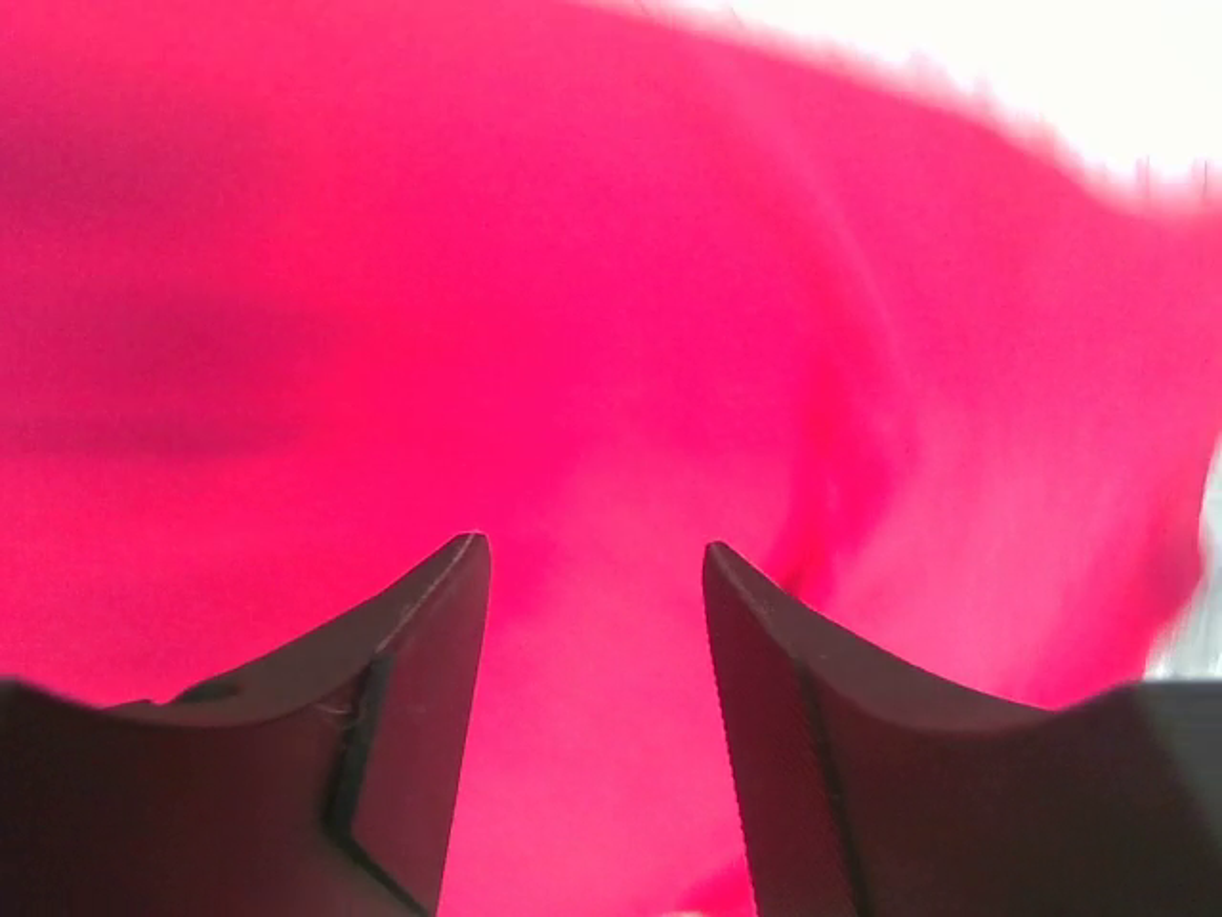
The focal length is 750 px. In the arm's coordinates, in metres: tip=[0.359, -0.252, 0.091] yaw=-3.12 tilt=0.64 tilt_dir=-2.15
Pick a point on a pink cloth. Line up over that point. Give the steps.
Pink cloth: at (375, 277)
Where the gripper would land: (491, 443)
Offset right in the image ≈ -0.028 m
Offset up in the image ≈ 0.048 m
Image right, in the arm's axes = (cos(yaw), sin(yaw)) = (cos(-3.12), sin(-3.12)) = (-1.000, -0.022)
Image up, in the arm's axes = (-sin(yaw), cos(yaw)) = (0.022, -1.000)
Move = offset right · image right + offset up · image up = -0.028 · (-1.000, -0.022) + 0.048 · (0.022, -1.000) = (0.029, -0.047) m
Target = tip + move = (0.359, -0.252) + (0.029, -0.047) = (0.388, -0.299) m
Distance to move = √(0.029² + (-0.047)²) = 0.055 m
Lined up before moving (within 0.02 m)? 0.055 ≥ 0.02, so no
